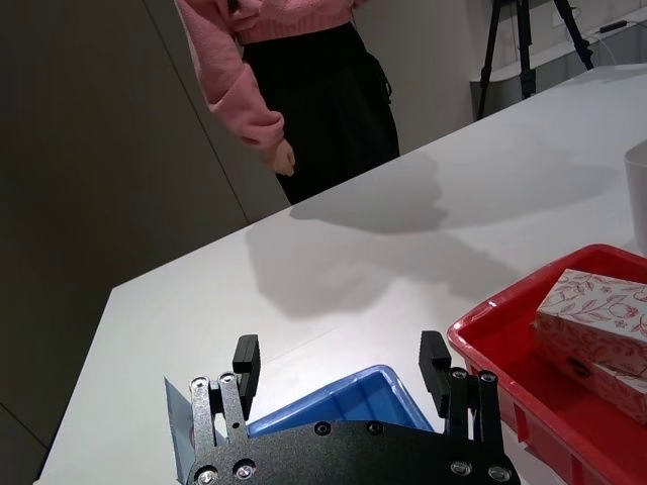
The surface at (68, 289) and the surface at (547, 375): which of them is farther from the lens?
The surface at (68, 289).
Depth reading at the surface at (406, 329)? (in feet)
1.5 ft.
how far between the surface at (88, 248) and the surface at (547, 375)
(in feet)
7.7 ft.
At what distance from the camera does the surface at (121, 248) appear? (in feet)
7.3 ft.
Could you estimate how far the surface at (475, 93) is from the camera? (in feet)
7.9 ft.
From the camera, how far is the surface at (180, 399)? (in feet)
0.8 ft.
